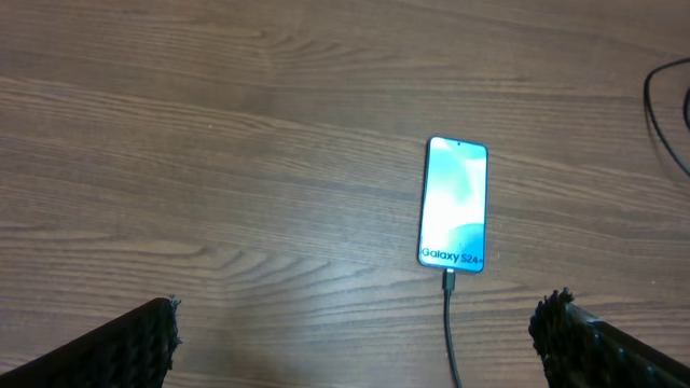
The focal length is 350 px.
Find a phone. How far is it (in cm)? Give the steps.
Position in the image: (454, 203)
Endpoints: (450, 268), (460, 140)
Span in pixels = sqrt((460 - 450)**2 + (268 - 140)**2) = 128 px
Real span ~ 15.7 cm
Distance = focal length * real span / span in pixels = 350 * 15.7 / 128 = 42.9 cm
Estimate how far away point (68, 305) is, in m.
0.34
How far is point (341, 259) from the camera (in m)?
0.39
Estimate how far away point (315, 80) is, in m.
0.44
